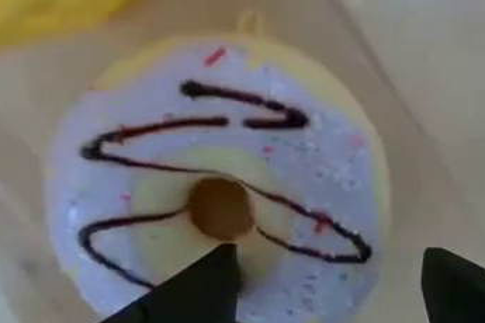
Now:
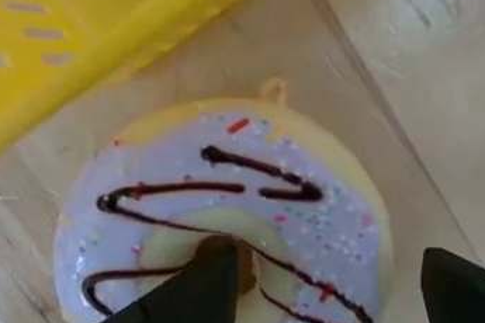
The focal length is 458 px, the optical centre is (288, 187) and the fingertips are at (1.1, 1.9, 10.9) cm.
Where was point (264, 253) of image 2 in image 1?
[255, 187]
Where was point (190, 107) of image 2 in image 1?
[165, 43]
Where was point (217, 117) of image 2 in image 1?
[192, 50]
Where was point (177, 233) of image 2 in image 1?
[165, 176]
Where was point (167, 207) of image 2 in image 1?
[152, 148]
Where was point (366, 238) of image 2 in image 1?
[357, 162]
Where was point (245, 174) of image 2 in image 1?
[227, 106]
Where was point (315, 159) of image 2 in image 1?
[297, 83]
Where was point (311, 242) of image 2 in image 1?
[302, 172]
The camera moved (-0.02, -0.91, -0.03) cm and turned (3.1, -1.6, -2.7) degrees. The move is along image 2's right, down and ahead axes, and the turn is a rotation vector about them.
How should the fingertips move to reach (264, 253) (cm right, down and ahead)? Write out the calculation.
In image 1: (255, 187)
Lens distortion: small
Corrected for the turn = (255, 187) rotated by (-3.1, 1.6, 2.7) degrees = (267, 211)
Disparity in y = 211 − 253 = -42 px
Pixels from centre = 211 − 187 = 24 px
Depth = (focal length × move down − pixels from centre × move ahead) / disparity = (458 × (-0.91) − 24 × (-0.03)) / (-42) = (-416.78 − (-0.72)) / (-42) = -416.06 / (-42) = 9.9 cm
Right of the camera = (x − centre x) × depth / focal length = (264 − 288) × 9.9 / 458 = -0.5 cm
Down from the camera = (y − centre y) × depth / focal length = (253 − 187) × 9.9 / 458 = 1.4 cm
From the fingertips = (right, down, depth) − fingertips = (-0.5, 1.4, 9.9) − (1.1, 1.9, 10.9) = (-1.6, -0.5, -1.0) cm
If I closed now, would that point be between the fingertips? yes
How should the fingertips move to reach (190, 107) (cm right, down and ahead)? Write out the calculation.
In image 1: (165, 43)
Lens distortion: small
Corrected for the turn = (165, 43) rotated by (-3.1, 1.6, 2.7) degrees = (187, 65)
Disparity in y = 65 − 107 = -42 px
Pixels from centre = 65 − 187 = -122 px
Depth = (focal length × move down − pixels from centre × move ahead) / disparity = (458 × (-0.91) − (-122) × (-0.03)) / (-42) = (-416.78 − 3.66) / (-42) = -420.44 / (-42) = 10.0 cm
Right of the camera = (x − centre x) × depth / focal length = (190 − 288) × 10.0 / 458 = -2.1 cm
Down from the camera = (y − centre y) × depth / focal length = (107 − 187) × 10.0 / 458 = -1.7 cm
From the fingertips = (right, down, depth) − fingertips = (-2.1, -1.7, 10.0) − (1.1, 1.9, 10.9) = (-3.2, -3.6, -0.9) cm
If I closed now, would that point be between the fingertips? no
